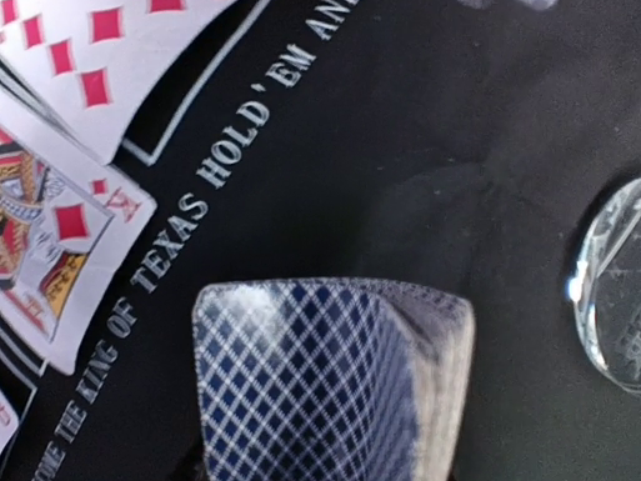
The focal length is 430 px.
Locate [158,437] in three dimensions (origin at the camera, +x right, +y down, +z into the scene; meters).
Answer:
(-0.046, 0.056, 0.106)

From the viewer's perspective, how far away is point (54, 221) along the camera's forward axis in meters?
0.099

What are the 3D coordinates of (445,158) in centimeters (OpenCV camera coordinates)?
(2.9, -1.9, 9.5)

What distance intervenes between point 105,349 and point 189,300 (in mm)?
31

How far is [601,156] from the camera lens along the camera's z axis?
0.090m

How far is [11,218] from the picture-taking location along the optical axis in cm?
9.9

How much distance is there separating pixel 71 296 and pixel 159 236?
0.099ft

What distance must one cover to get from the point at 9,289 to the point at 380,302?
0.108 metres

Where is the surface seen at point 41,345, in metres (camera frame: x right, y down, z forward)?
(-0.082, 0.032, 0.104)

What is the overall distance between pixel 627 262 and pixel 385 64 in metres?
0.078

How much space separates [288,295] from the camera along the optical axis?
0.065 m

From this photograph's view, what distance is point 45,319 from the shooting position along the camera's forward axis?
0.101 metres

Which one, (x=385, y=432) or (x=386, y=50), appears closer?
(x=385, y=432)

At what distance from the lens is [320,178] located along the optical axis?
0.098m

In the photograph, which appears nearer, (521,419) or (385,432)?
(385,432)

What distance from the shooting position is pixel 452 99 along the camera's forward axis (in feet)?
0.307

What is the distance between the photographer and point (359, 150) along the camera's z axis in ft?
0.316

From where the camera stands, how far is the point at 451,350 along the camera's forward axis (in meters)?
0.062

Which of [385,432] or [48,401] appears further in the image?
[48,401]

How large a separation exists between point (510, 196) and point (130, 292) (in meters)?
0.098
